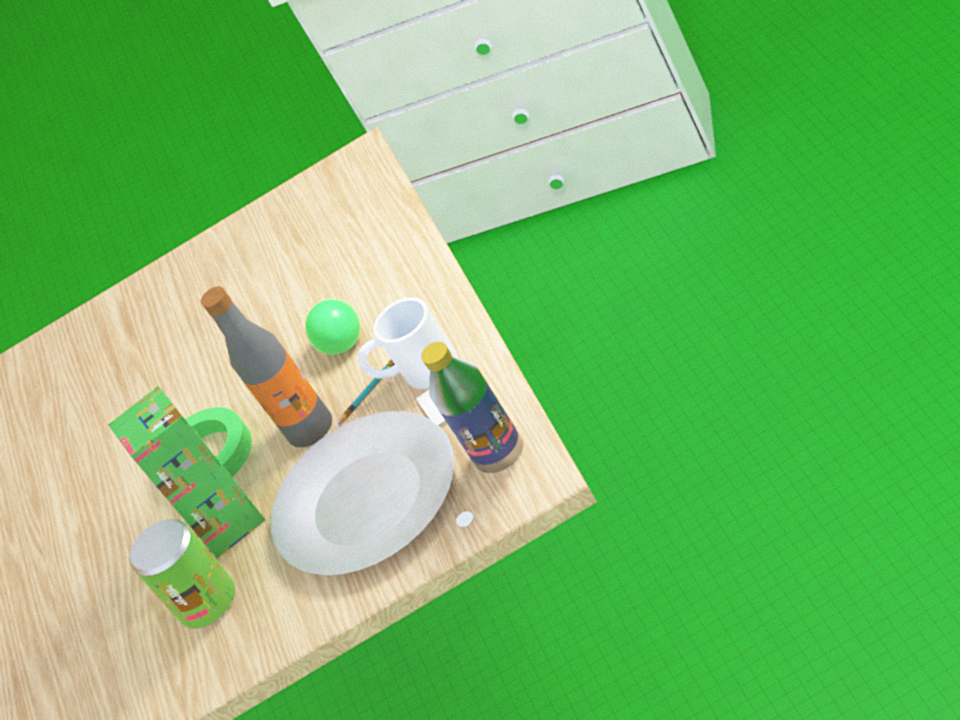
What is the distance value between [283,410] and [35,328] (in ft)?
6.173

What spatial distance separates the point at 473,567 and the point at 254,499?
0.319 m

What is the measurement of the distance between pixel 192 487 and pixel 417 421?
26.0cm

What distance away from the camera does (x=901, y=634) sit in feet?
8.805

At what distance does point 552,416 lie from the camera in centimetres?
323.7

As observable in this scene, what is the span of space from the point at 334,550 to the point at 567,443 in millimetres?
1059

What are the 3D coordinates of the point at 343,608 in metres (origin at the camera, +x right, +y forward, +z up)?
(-0.145, 2.116, -0.264)

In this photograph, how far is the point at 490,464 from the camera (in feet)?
7.040

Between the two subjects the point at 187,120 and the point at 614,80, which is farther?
the point at 187,120

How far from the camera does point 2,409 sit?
102.78 inches

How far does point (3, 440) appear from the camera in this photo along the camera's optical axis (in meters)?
2.565

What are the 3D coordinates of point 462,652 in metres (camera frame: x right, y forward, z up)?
(-0.026, 2.985, -0.438)

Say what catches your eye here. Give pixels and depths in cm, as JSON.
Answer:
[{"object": "ball", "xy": [332, 326], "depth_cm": 235.0}, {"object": "plate", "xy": [362, 493], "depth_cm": 221.5}]

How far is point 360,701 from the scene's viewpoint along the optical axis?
3.005 metres

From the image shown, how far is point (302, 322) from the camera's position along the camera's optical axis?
2469mm

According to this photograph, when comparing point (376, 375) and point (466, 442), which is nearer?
point (466, 442)

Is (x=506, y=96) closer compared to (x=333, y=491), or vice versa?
(x=333, y=491)

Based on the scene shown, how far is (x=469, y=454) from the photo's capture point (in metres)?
2.147
